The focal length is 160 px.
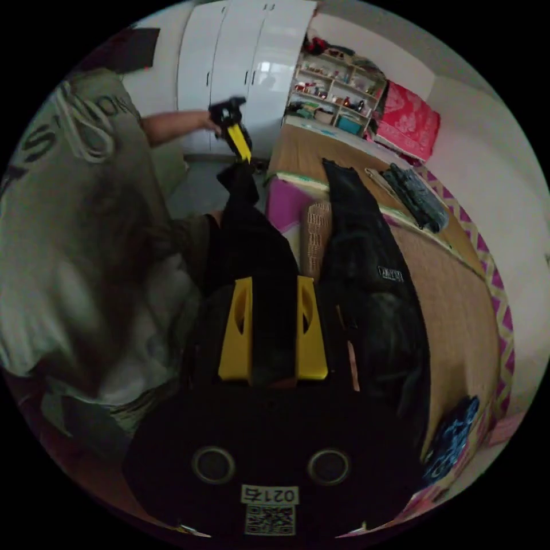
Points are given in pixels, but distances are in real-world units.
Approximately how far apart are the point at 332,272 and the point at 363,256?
0.110m

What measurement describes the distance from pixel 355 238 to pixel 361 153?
1.186 meters

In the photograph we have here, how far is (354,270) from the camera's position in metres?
0.339

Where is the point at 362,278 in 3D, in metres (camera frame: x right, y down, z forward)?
(0.194, -0.002, 0.333)

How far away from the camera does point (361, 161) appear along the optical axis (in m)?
0.813

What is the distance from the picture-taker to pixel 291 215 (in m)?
0.419

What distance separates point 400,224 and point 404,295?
369mm

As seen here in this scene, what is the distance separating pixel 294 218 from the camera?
41.4 cm

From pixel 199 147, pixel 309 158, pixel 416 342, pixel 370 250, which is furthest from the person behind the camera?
pixel 199 147

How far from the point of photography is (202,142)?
180.5 centimetres

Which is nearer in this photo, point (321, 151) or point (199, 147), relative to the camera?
point (321, 151)

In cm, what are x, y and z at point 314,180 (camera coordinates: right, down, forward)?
(13.8, -35.1, 51.1)

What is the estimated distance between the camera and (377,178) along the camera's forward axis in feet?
2.120

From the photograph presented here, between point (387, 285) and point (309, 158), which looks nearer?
point (387, 285)

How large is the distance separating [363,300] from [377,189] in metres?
0.635

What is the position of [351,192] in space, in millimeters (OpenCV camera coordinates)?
(281, -322, 517)

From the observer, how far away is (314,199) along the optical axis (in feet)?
1.547

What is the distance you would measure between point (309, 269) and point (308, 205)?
0.743ft

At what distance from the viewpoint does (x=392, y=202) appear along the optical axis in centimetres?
57.9

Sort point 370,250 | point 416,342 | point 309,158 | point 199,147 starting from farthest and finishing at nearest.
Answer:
point 199,147
point 309,158
point 370,250
point 416,342

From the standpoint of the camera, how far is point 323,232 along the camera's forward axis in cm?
39.3

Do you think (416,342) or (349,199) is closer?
(416,342)

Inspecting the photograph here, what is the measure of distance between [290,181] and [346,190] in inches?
8.43
